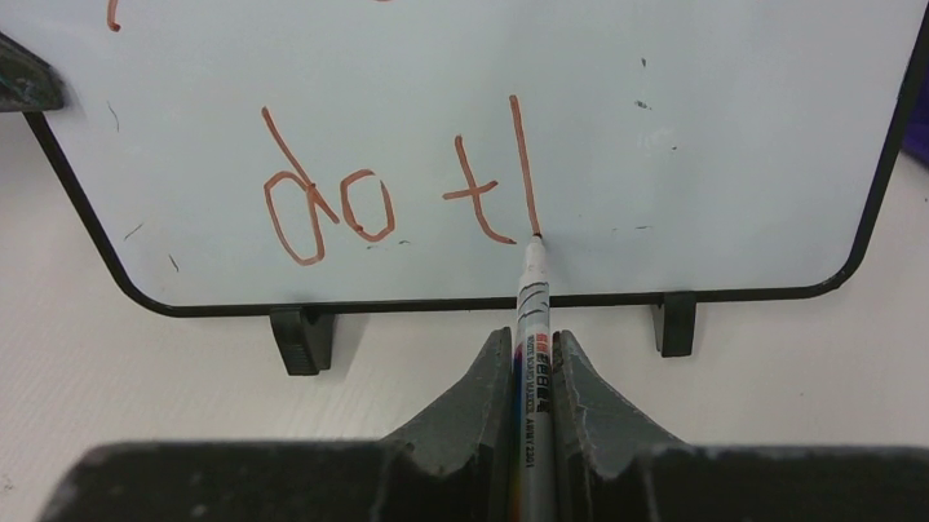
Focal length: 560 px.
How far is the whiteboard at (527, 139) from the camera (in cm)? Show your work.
Real size ≈ 28.8 cm
Edge pixels: (57, 139), (885, 139)
Size in pixels = 885 - 57 = 828 px
Distance = focal length × real size / size in pixels = 560 × 28.8 / 828 = 19.5 cm
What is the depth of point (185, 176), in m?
0.20
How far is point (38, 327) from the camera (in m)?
0.25
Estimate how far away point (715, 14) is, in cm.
16.7
